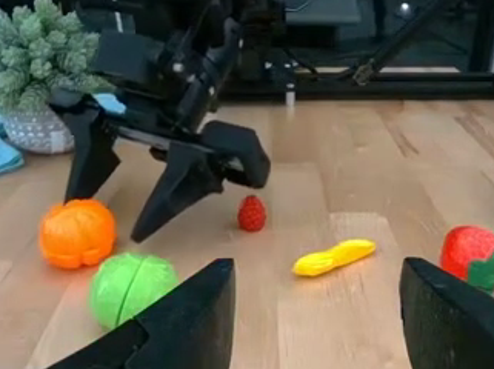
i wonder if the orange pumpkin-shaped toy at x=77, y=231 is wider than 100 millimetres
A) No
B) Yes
A) No
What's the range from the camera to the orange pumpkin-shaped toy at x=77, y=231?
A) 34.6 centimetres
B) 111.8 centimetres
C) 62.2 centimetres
A) 34.6 centimetres
